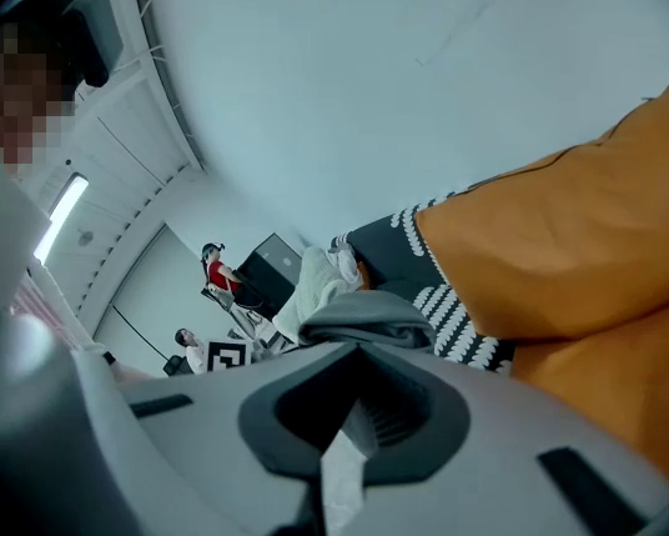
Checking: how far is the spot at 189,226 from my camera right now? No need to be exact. 2.11 meters
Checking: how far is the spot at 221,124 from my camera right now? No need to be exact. 0.95 meters
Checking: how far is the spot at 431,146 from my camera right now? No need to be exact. 0.35 meters
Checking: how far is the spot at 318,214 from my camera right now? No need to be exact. 1.06 meters
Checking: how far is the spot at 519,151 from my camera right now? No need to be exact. 0.22 meters
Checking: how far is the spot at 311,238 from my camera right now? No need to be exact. 1.50 meters
